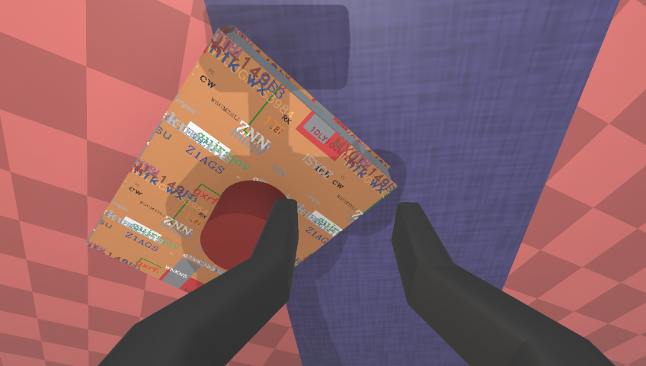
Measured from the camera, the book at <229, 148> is 15.7 cm away.
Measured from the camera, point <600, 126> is 17.4 cm away.
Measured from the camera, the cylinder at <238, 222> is 14.5 cm away.
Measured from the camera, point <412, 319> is 28.8 cm away.
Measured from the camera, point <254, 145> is 15.6 cm away.
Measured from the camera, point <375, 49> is 15.1 cm away.
